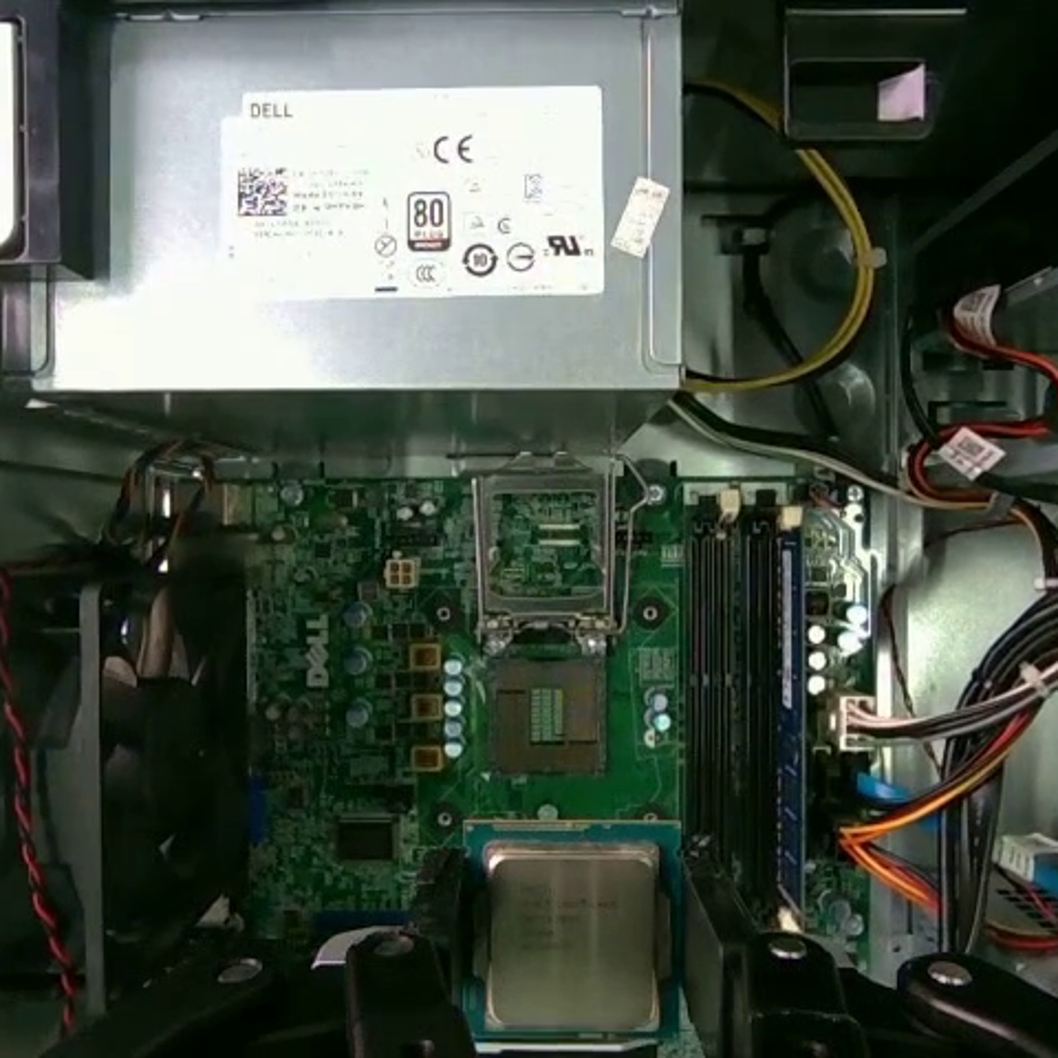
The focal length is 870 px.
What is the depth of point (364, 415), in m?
0.217
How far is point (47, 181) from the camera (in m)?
0.166
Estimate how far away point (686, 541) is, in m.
0.317
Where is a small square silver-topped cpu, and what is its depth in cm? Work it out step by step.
Pixel: (574, 909)
Opposite edges: (490, 936), (655, 936)
Size in the image = 655 - 490 = 165 px
True size ≈ 2.9 cm
Distance = focal length × true size / size in the image = 870 × 2.9 / 165 = 15.3 cm
